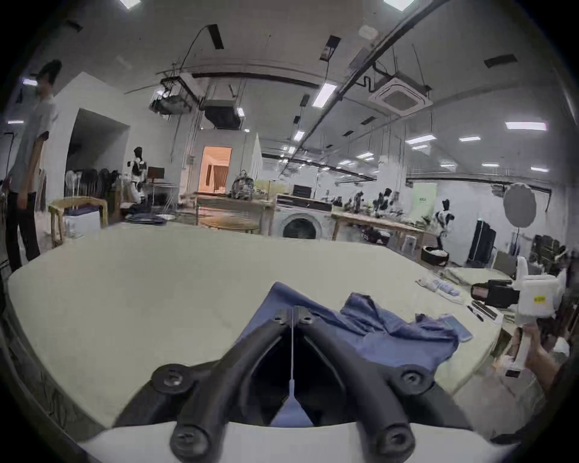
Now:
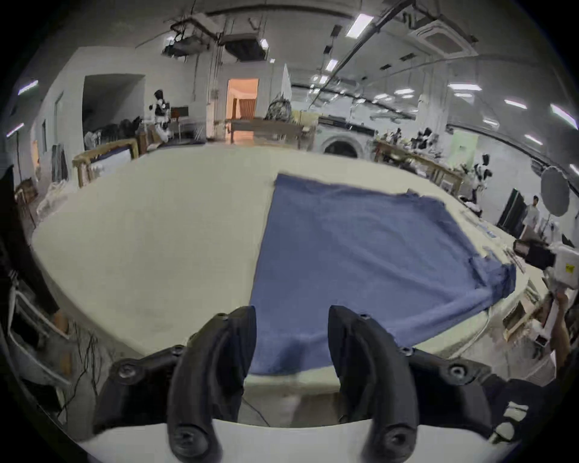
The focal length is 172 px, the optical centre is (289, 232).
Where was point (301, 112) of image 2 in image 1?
[270, 182]
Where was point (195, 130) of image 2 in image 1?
[168, 194]
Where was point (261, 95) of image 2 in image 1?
[233, 164]
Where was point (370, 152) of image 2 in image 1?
[328, 228]
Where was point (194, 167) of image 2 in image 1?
[146, 259]
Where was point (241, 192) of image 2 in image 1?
[177, 301]
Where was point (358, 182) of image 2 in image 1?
[300, 276]
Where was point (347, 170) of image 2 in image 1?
[294, 260]
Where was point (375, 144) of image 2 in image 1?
[334, 218]
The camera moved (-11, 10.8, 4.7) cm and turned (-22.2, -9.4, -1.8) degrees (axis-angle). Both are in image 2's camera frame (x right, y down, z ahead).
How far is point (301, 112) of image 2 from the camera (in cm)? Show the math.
In image 1: (270, 182)
Lens distortion: too large to triangulate
Depth by eye ≈ 643.6 cm
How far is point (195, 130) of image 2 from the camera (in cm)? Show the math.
In image 1: (168, 194)
Lens distortion: too large to triangulate
Depth by eye ≈ 436.6 cm
